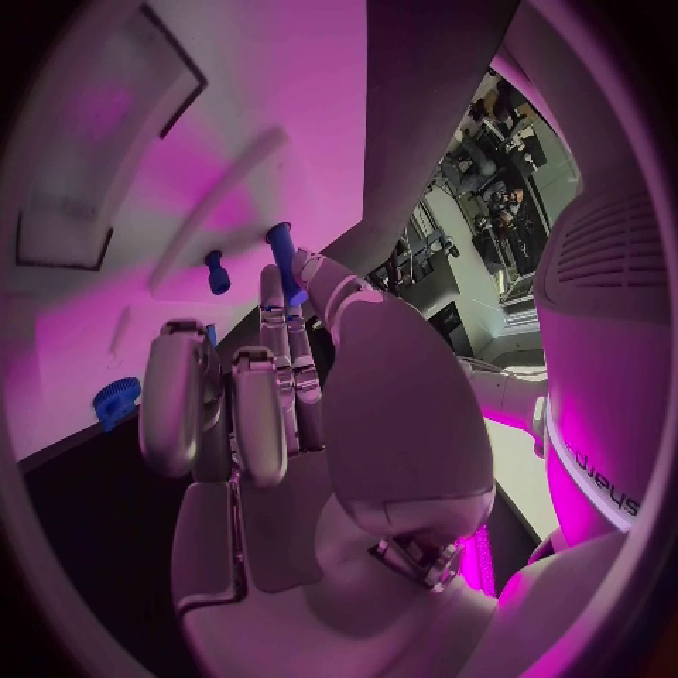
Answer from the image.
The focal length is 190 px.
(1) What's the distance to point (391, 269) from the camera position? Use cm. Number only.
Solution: 71.5
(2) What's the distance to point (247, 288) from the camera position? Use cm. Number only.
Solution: 18.3
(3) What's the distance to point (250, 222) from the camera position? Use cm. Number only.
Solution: 10.6
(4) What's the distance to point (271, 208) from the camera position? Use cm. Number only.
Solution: 10.9
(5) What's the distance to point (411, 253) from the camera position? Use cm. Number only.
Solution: 127.5
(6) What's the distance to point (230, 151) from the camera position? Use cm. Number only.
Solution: 6.2
